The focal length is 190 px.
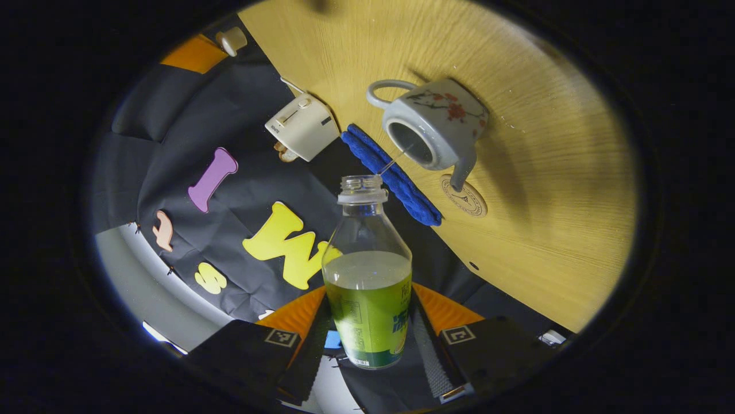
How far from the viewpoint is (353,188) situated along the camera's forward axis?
0.107 meters

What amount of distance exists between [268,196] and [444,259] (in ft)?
2.436

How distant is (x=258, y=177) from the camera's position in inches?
22.26

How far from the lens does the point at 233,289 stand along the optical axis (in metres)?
0.646

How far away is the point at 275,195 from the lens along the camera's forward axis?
0.583 meters

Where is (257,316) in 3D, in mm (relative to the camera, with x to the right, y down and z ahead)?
(-564, 611, 670)

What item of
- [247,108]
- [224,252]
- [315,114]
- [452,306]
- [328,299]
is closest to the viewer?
[452,306]

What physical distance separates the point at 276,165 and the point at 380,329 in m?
0.631

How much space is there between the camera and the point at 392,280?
96 mm

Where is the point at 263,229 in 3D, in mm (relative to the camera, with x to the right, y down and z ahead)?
(-387, 77, 603)

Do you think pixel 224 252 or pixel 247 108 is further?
pixel 224 252

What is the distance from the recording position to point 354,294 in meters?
0.093

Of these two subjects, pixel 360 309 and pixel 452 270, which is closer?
pixel 360 309

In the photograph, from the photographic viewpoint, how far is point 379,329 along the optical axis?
0.315ft

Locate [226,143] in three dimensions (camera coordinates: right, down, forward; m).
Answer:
(-0.552, -0.302, 0.515)

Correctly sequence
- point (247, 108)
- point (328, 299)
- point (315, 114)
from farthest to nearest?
point (247, 108) → point (315, 114) → point (328, 299)

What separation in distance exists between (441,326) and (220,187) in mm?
802

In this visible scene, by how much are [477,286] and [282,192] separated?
0.980 metres

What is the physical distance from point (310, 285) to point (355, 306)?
27.14 inches

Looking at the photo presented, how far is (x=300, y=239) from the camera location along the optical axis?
0.624 metres

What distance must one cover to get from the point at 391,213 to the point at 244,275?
70.7cm

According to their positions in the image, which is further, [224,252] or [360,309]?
[224,252]

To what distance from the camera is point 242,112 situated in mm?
468
